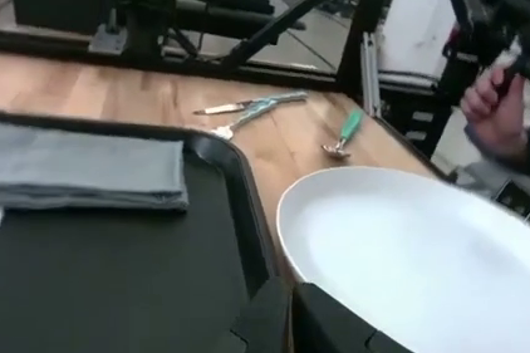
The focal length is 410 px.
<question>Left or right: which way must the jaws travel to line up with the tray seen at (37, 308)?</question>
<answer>left</answer>
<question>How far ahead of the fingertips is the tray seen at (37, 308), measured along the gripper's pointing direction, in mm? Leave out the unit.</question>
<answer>94</answer>
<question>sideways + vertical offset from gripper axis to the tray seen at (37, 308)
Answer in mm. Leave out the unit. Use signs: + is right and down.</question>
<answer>(-128, 63)</answer>
